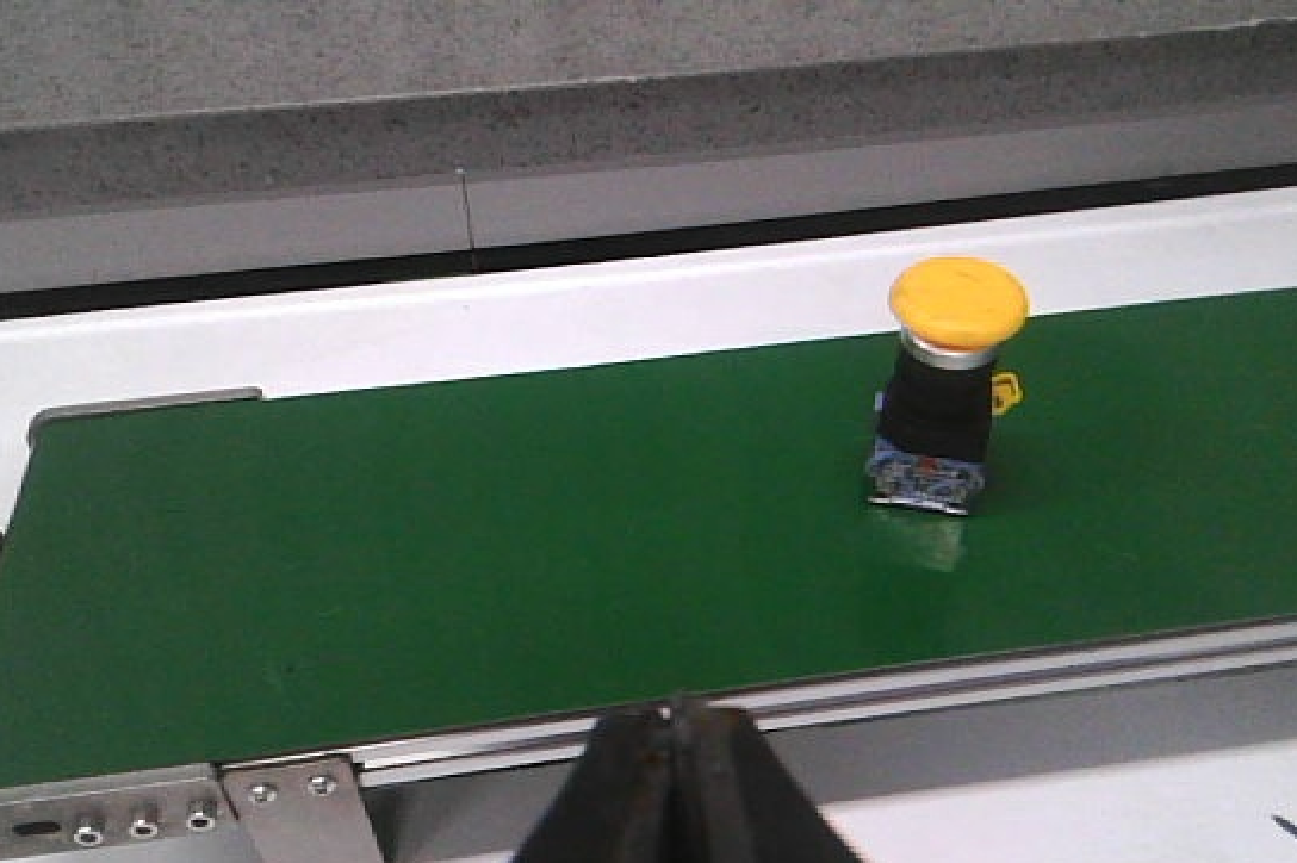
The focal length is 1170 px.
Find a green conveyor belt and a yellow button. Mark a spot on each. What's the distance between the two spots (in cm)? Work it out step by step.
Green conveyor belt: pixel (246, 578), depth ≈ 35.6 cm
Yellow button: pixel (962, 303), depth ≈ 33.1 cm
Difference across the image ≈ 22.5 cm
Depth difference = 35.6 - 33.1 = 2.5 cm
Distance = √(difference across the image² + depth difference²) = √(22.5² + 2.5²) = 22.6 cm
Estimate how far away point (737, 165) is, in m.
0.57
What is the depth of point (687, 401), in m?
0.41
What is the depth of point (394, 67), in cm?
52.2
